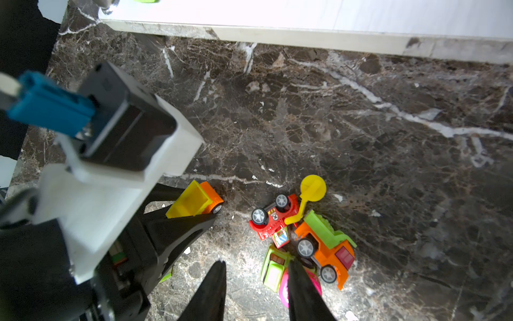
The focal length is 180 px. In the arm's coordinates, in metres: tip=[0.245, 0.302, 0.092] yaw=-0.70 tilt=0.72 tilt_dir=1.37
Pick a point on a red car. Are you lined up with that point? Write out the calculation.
Red car: at (273, 219)
Spot straight below the gripper: (282, 240)
Gap right in the picture ≈ -0.006 m
Gap up in the picture ≈ 0.018 m
Picture right, in the arm's axes = (cos(yaw), sin(yaw)) = (cos(-0.70), sin(-0.70)) = (0.765, -0.644)
Picture up, in the arm's axes = (-sin(yaw), cos(yaw)) = (0.644, 0.765)
Move = gap right × picture right + gap up × picture up = -0.006 × (0.765, -0.644) + 0.018 × (0.644, 0.765) = (0.007, 0.018) m
Goal = tip + move = (0.245, 0.302) + (0.007, 0.018) = (0.252, 0.320) m
Distance to move = √(0.007² + 0.018²) = 0.019 m
Lined up (within 0.02 m)? 0.019 < 0.02, so yes
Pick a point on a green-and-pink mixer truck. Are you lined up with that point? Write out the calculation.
Green-and-pink mixer truck: at (273, 270)
Spot straight below the gripper: (282, 240)
Gap right in the picture ≈ -0.006 m
Gap up in the picture ≈ -0.019 m
Picture right, in the arm's axes = (cos(yaw), sin(yaw)) = (cos(-0.70), sin(-0.70)) = (0.765, -0.644)
Picture up, in the arm's axes = (-sin(yaw), cos(yaw)) = (0.644, 0.765)
Move = gap right × picture right + gap up × picture up = -0.006 × (0.765, -0.644) + (-0.019) × (0.644, 0.765) = (-0.017, -0.011) m
Goal = tip + move = (0.245, 0.302) + (-0.017, -0.011) = (0.228, 0.291) m
Distance to move = √((-0.017)² + (-0.011)²) = 0.02025 m
Lined up (within 0.02 m)? 0.02025 ≥ 0.02, so no
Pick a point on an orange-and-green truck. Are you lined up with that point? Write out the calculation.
Orange-and-green truck: at (325, 244)
Spot straight below the gripper: (282, 240)
Gap right in the picture ≈ 0.033 m
Gap up in the picture ≈ 0.001 m
Picture right, in the arm's axes = (cos(yaw), sin(yaw)) = (cos(-0.70), sin(-0.70)) = (0.765, -0.644)
Picture up, in the arm's axes = (-sin(yaw), cos(yaw)) = (0.644, 0.765)
Move = gap right × picture right + gap up × picture up = 0.033 × (0.765, -0.644) + 0.001 × (0.644, 0.765) = (0.026, -0.020) m
Goal = tip + move = (0.245, 0.302) + (0.026, -0.020) = (0.271, 0.282) m
Distance to move = √(0.026² + (-0.020)²) = 0.033 m
Lined up (within 0.02 m)? 0.033 ≥ 0.02, so no
